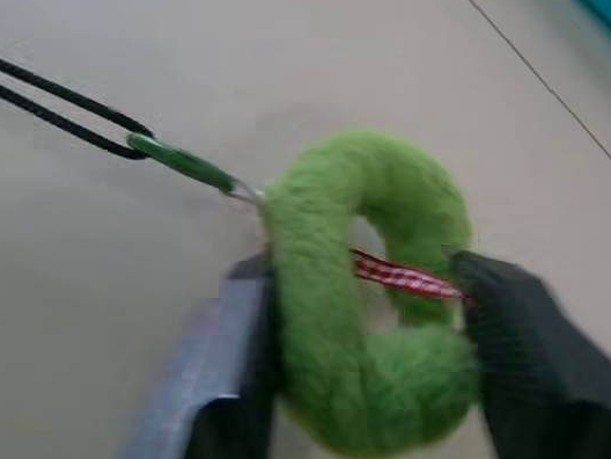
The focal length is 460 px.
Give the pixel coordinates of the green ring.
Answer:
(365, 313)

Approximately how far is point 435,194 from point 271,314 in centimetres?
5.4

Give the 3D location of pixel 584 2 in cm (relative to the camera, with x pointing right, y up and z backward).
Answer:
(16.7, 13.6, -26.7)

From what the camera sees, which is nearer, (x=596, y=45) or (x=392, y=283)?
(x=392, y=283)

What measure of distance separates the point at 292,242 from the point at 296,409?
28 mm

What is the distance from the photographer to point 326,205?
3.45 inches

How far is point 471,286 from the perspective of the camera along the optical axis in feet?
0.27

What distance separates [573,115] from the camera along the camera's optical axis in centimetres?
22.8

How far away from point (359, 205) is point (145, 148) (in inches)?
1.90

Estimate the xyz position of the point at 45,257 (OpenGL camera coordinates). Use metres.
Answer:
(-0.057, -0.006, -0.101)

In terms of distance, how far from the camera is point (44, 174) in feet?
0.35

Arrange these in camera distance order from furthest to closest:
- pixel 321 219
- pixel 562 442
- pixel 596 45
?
1. pixel 596 45
2. pixel 321 219
3. pixel 562 442

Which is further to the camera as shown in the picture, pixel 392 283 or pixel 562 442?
pixel 392 283

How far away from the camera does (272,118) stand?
138mm

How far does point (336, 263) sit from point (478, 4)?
0.21 meters

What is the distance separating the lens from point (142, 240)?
4.21 inches

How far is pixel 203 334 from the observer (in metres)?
0.07

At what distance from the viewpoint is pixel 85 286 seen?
101 mm
